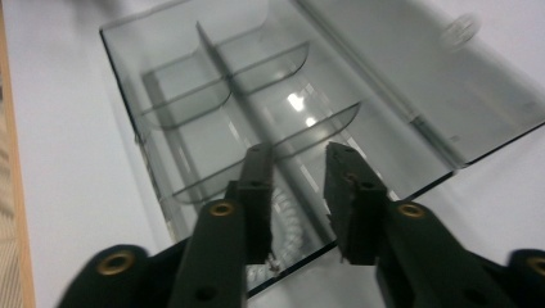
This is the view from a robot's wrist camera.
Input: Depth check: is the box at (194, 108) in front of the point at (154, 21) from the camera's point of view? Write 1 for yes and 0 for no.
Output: 1
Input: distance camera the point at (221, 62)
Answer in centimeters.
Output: 21.7 cm.
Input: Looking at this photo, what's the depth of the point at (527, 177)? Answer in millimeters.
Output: 167 mm.
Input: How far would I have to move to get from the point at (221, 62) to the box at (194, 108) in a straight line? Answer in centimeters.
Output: 5.1 cm.
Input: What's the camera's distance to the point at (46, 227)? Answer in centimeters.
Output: 16.5 cm.
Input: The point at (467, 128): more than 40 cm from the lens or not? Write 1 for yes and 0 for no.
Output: 0
